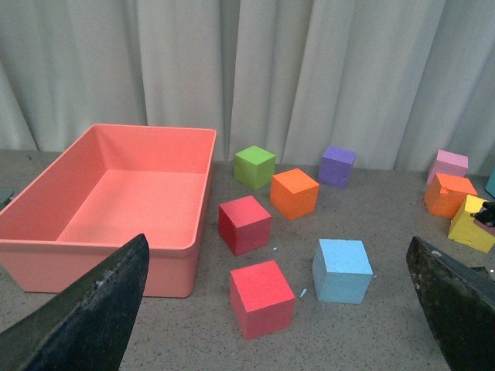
Query: Wiping the photo from its right edge toward its left edge, which gets reached sooner, the pink cube seen at column 261, row 295 or the blue block seen at column 343, row 273?
Result: the blue block
Query: In the camera image, which side of the blue block seen at column 343, row 273, right or left, is the one nearer the gripper?
Result: left
